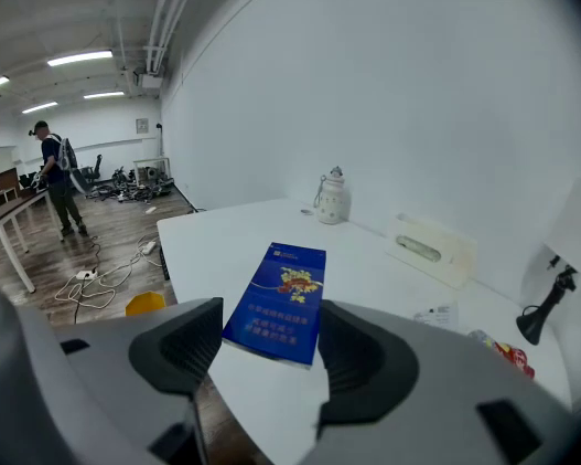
Find out if the spot at column 310, row 160 is farther than 40 inches from the camera
Reply YES or NO.
Answer: NO
Looking at this photo, what's the depth of the spot at column 237, row 263? [inches] Roughly is fine.
Answer: 15 inches
Less than 30 inches from the camera: is that where the spot at column 401, row 180 is? Reply YES or NO.
Answer: YES
need distance the spot at column 194, row 78 to the spot at column 192, row 286
[inches] Roughly is fine.
Answer: 97 inches
I want to know how far the spot at column 155, row 233 is from the camera. [inches] Roughly is fine.
Answer: 71 inches
How far is the spot at column 192, row 286 from me, looking through this camera? [inches] Roughly is fine.
Answer: 12 inches
Can you estimate how far the spot at column 155, row 233 is from the spot at column 310, row 160? [inches] Roughly is fine.
Answer: 87 inches
Could you check if the spot at column 200, row 342 is closer to the camera than 1.1 inches? Reply YES or NO.
Answer: NO
